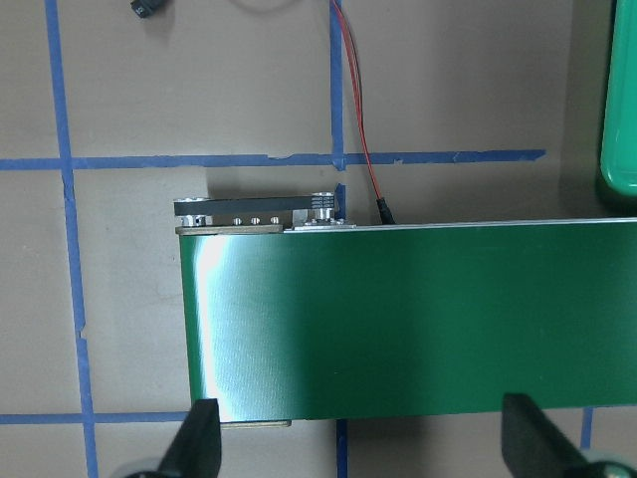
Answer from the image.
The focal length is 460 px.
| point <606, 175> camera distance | 16 inches |
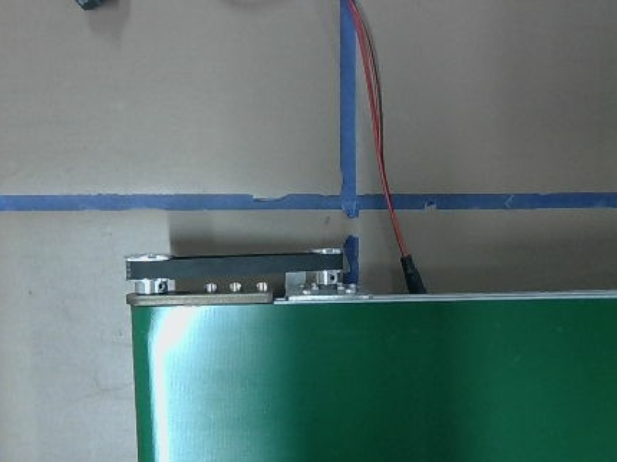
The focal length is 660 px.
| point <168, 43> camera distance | 17 inches |
